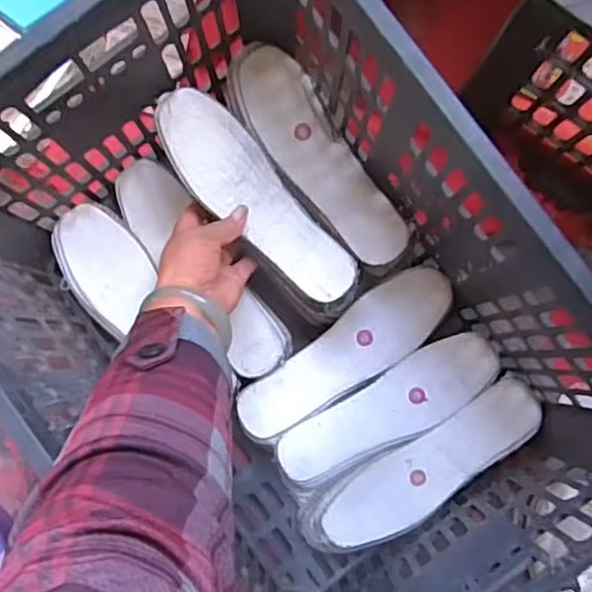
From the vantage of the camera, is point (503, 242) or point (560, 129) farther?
point (560, 129)

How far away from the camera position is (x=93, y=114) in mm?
501

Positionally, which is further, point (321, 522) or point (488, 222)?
point (321, 522)

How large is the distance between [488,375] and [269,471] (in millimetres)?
236

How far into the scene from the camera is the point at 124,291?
1.991 feet

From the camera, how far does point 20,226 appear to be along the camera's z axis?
22.82 inches

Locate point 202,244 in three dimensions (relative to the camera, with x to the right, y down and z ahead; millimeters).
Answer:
(-76, -41, 517)

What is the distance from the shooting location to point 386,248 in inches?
22.76

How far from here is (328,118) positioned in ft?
1.93

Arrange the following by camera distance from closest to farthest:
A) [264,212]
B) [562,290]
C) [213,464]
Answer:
[213,464] < [562,290] < [264,212]

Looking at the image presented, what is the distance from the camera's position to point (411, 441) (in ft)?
1.98

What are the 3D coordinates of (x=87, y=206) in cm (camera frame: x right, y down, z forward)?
(-20.2, -8.6, 61.8)

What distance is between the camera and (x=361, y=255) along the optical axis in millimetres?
580

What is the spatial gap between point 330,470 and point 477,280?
0.23 m

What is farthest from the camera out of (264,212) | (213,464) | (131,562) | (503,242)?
(264,212)

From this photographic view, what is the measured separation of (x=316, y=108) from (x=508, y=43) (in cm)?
18.6

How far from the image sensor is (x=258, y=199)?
22.25 inches

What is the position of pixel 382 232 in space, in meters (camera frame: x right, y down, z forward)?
(0.078, -0.057, 0.582)

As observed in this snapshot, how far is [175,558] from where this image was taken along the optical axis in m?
0.28

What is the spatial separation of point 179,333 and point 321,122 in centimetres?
26.6

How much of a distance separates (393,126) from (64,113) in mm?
246

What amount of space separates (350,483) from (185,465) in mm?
299
